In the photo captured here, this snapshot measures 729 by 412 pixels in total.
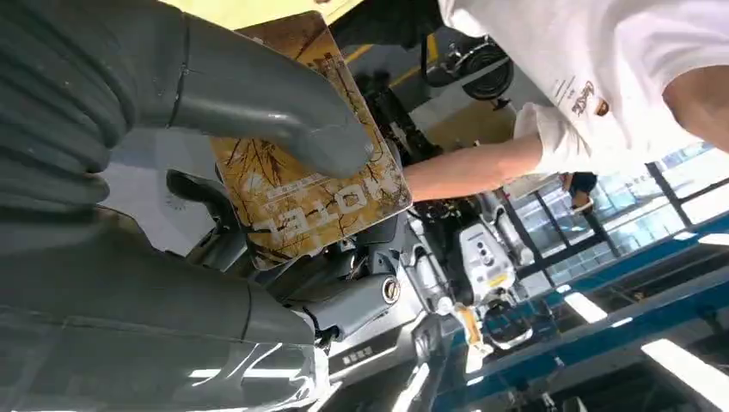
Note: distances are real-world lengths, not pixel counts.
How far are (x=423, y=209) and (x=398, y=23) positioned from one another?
1.299m

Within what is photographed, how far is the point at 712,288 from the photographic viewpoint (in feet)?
11.673

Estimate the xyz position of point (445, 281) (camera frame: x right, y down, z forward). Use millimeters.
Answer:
(431, 385, 1981)

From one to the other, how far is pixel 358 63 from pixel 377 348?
6577 mm

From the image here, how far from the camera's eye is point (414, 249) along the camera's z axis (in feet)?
6.417

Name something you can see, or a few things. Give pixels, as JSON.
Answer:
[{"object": "card", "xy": [319, 184]}]

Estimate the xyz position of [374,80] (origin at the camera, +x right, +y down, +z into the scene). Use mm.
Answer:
(60, -814, 2343)

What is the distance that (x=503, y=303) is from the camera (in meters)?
2.011

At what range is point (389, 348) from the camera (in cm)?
747.5

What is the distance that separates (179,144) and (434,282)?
1.342 metres

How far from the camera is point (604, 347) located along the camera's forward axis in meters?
3.828

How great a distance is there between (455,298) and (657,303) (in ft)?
10.259

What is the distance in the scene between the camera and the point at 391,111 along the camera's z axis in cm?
225.7

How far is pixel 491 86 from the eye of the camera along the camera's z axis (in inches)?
93.73

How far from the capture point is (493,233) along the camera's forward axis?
6.583 feet
